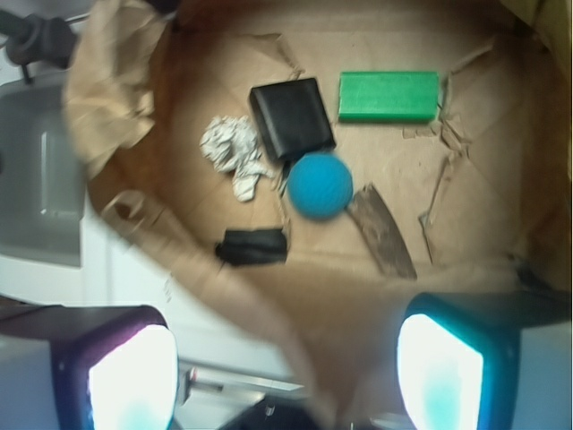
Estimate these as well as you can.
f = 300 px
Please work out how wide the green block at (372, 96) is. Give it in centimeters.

3.0cm

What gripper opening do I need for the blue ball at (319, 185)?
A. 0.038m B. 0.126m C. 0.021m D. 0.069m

A. 0.038m

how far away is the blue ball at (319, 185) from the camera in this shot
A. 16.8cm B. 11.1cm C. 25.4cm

A. 16.8cm

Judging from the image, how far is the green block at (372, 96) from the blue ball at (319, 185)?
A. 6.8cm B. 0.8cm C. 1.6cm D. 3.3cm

A. 6.8cm

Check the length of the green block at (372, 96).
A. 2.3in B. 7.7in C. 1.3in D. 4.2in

A. 2.3in

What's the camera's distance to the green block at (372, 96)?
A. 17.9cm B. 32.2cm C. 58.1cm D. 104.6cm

A. 17.9cm

